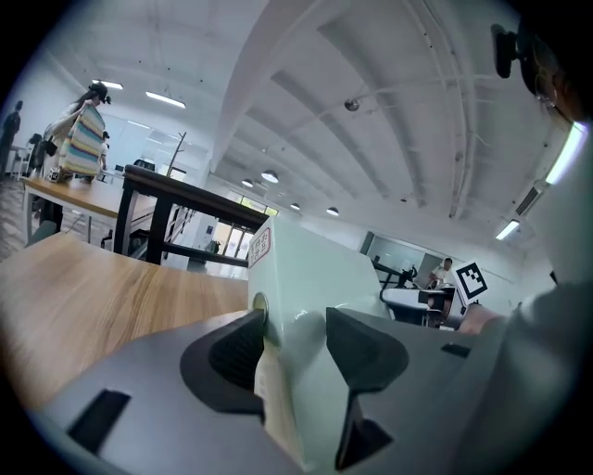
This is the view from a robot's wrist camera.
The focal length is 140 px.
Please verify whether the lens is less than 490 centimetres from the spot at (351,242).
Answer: Nope.
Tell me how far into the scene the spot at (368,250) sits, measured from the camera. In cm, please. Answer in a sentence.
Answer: From the lens, the spot at (368,250) is about 652.1 centimetres away.
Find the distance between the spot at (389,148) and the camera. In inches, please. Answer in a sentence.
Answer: The spot at (389,148) appears at a camera distance of 109.8 inches.
